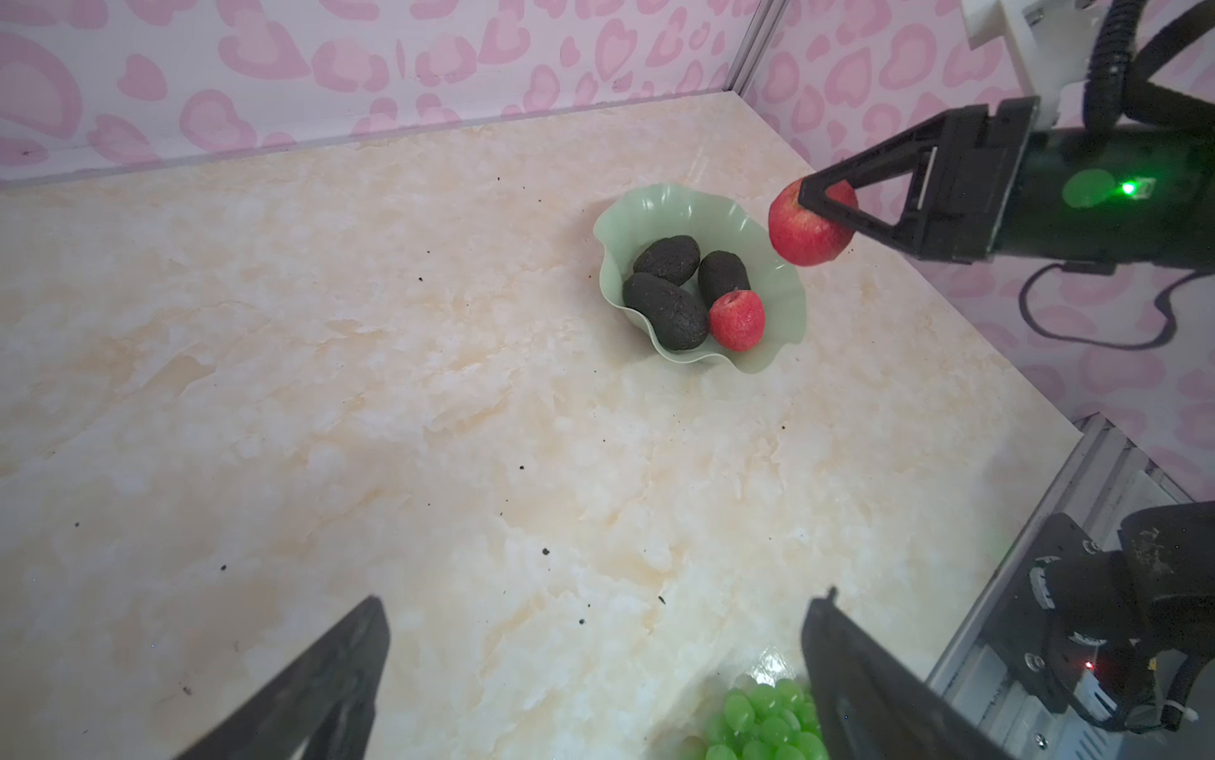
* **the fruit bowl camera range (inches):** 19
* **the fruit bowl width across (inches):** 8
